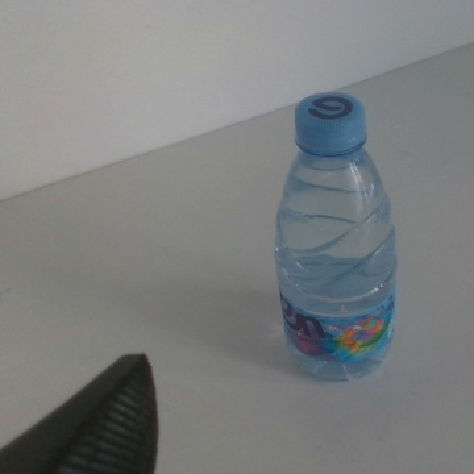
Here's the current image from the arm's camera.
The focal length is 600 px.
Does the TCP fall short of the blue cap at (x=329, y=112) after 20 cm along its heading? no
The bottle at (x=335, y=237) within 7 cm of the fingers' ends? no
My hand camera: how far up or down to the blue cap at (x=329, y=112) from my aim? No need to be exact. up by 3 cm
